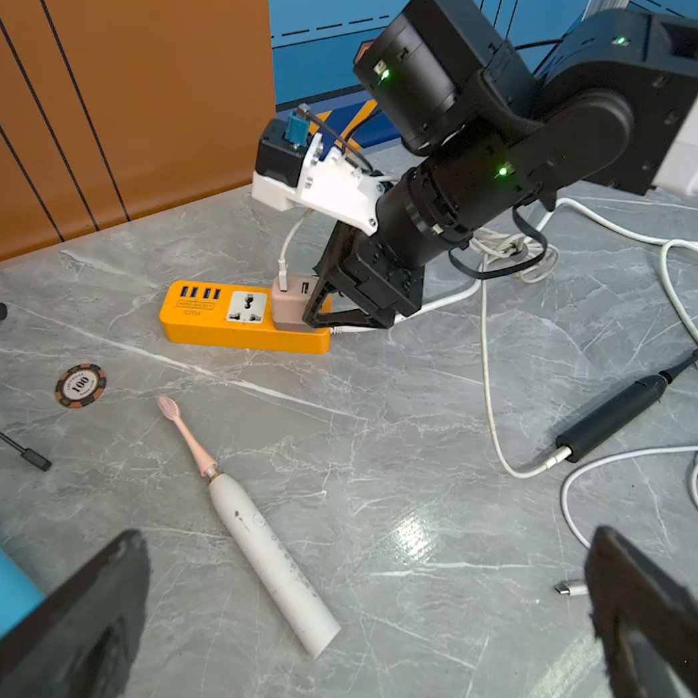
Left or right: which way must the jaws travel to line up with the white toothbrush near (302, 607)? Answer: left
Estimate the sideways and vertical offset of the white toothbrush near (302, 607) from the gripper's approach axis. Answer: left by 0.05 m; down by 0.22 m
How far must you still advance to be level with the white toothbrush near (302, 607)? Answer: around 0.12 m
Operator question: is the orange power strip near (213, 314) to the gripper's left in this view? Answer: yes
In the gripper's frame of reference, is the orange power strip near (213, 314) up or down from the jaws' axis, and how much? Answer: down by 0.11 m
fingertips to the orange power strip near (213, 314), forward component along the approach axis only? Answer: around 0.30 m
